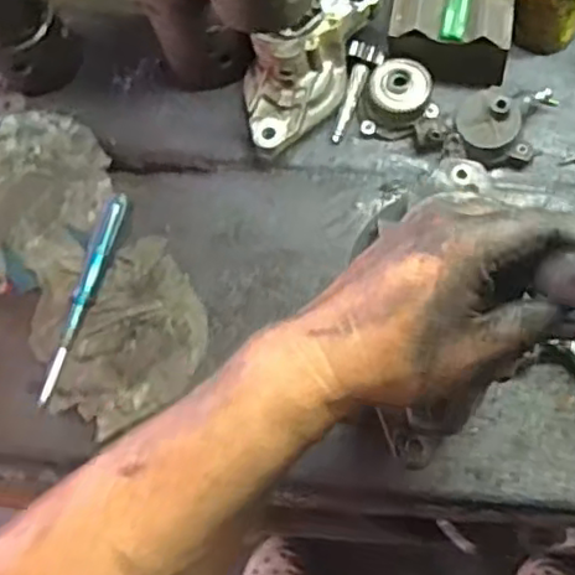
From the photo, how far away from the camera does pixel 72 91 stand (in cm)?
83.4

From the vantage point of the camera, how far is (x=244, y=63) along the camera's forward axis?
776 mm

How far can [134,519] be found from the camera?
0.366 metres

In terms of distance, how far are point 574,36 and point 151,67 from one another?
1.502 ft

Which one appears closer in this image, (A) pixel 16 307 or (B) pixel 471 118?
(B) pixel 471 118

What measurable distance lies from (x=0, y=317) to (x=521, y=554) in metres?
0.987

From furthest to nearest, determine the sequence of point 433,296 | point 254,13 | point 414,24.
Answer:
1. point 414,24
2. point 254,13
3. point 433,296

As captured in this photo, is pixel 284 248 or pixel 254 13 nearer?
pixel 254 13

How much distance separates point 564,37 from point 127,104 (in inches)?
18.50

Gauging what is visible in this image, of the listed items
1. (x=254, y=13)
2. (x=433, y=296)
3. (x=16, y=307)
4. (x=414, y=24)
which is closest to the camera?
(x=433, y=296)

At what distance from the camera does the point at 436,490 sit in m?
0.669

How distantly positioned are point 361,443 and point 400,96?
320 millimetres

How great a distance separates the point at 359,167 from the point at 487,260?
42.9cm

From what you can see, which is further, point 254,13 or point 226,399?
point 254,13

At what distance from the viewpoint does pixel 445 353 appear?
0.356 m

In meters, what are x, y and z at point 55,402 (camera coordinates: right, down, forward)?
(-0.195, 0.092, 0.739)

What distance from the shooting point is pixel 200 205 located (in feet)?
2.542

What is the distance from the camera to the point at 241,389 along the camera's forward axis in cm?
37.3

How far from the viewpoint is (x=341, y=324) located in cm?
36.6

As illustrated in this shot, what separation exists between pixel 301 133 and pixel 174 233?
15.7 centimetres

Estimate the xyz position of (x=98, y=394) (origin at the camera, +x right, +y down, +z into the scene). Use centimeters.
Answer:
(-15.6, 8.5, 72.2)

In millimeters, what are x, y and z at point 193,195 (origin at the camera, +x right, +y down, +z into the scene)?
(-91, -95, 779)

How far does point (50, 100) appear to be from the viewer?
0.839 metres
